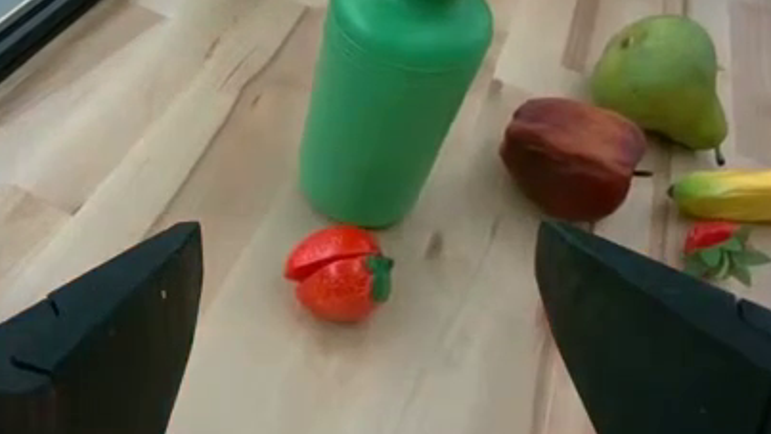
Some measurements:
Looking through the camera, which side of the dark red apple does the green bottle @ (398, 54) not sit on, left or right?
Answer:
Right
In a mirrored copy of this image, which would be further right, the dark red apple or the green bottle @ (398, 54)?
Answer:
The green bottle
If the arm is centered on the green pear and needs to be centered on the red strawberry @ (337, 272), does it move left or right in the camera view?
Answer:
Left
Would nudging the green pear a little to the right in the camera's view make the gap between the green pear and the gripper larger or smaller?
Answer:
Larger
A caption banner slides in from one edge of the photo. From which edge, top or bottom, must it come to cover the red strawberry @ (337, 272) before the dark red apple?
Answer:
Bottom
